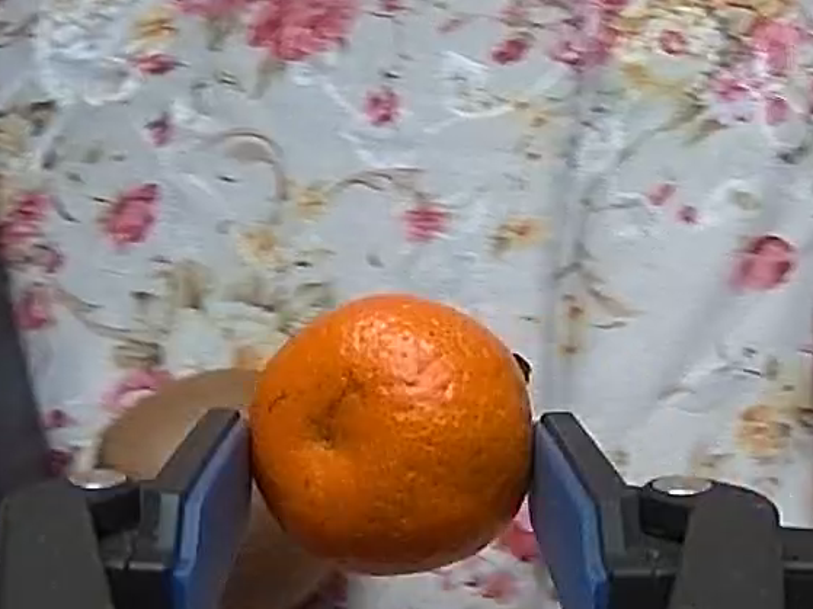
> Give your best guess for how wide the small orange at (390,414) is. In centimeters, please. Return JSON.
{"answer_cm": 3.3}
